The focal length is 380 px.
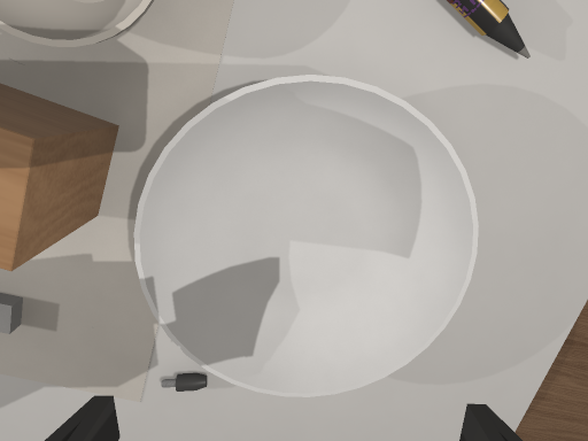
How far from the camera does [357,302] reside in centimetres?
25.5

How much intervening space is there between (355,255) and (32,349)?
231 millimetres

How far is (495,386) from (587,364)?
1146mm

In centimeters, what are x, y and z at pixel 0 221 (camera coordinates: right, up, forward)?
(-11.7, 0.0, 15.1)

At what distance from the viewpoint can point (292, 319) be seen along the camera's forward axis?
25.7 cm

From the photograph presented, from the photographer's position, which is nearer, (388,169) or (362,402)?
(388,169)

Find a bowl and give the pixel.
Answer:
(306, 236)

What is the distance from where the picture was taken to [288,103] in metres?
0.199

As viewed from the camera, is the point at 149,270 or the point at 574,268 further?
the point at 574,268

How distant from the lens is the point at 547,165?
0.241 m

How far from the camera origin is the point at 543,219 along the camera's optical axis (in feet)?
0.827

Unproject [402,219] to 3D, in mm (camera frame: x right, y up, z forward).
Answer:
(68, 0, 237)

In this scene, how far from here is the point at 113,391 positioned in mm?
276

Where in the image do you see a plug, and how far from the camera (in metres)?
(186, 381), 0.265 metres

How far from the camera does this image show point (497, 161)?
239 mm

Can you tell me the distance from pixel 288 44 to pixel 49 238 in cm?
16.0

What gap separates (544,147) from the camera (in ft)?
0.779

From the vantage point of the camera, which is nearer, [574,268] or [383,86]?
[383,86]

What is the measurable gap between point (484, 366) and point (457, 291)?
0.340ft
